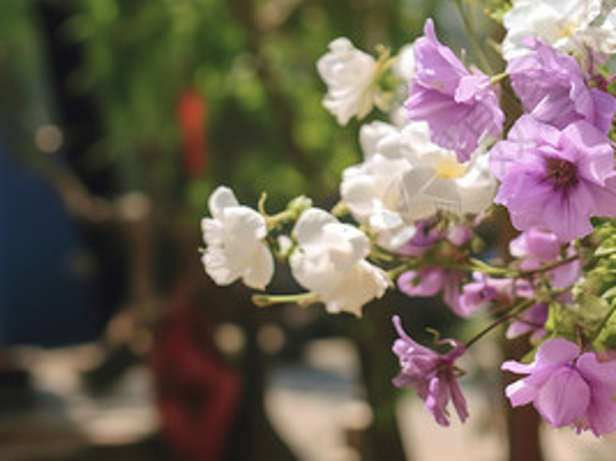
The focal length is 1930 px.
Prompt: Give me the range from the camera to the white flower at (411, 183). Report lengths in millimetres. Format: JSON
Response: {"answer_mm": 725}

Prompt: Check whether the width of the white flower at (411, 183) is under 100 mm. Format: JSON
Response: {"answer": true}

